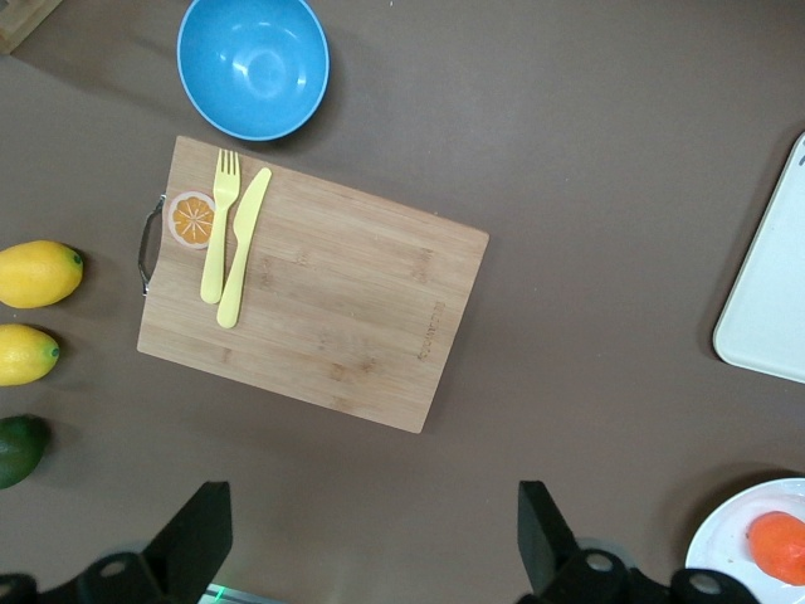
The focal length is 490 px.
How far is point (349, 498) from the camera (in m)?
0.591
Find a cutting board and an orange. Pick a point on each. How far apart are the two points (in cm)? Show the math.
Cutting board: at (356, 290), depth ≈ 51.6 cm
Orange: at (191, 210), depth ≈ 49.6 cm
Offset across the image ≈ 18.5 cm
Depth offset = 51.6 - 49.6 = 2.0 cm
Straight-line distance = sqrt(offset across the image^2 + depth offset^2) = sqrt(18.5^2 + 2.0^2) = 18.6 cm
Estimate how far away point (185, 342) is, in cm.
53.1
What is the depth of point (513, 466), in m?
0.579
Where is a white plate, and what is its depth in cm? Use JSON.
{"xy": [720, 546], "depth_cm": 59.6}
